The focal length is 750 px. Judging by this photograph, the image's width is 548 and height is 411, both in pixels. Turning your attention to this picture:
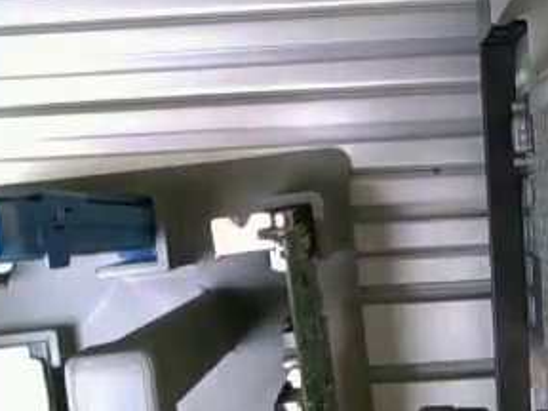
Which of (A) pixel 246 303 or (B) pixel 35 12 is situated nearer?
(A) pixel 246 303

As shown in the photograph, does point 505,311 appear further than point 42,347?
No

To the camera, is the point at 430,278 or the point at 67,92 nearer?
the point at 430,278

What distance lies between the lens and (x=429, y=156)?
362 millimetres

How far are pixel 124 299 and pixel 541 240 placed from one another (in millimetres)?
200

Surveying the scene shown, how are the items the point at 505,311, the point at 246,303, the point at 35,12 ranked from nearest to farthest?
the point at 505,311, the point at 246,303, the point at 35,12

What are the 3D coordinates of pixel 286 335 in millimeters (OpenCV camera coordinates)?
(5, 51, 295)

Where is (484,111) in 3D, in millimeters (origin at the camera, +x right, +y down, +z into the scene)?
(99, -45, 345)

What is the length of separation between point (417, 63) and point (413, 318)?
12.6 centimetres

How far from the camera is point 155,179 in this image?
37.3 cm

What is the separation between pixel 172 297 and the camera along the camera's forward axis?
37.3cm

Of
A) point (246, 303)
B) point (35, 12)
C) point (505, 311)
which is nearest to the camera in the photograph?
point (505, 311)

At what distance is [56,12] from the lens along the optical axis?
39.0 centimetres

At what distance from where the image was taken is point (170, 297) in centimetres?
37.3

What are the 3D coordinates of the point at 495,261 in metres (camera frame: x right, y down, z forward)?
(0.104, 0.027, 0.342)

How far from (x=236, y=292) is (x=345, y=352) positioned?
60 mm

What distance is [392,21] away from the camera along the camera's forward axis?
36.3 centimetres

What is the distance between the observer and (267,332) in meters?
0.364

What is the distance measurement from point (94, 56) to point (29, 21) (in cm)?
3.6

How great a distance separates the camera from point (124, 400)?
0.761ft

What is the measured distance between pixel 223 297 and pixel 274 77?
110 millimetres

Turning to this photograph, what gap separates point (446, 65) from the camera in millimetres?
359

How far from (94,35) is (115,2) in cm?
1.9
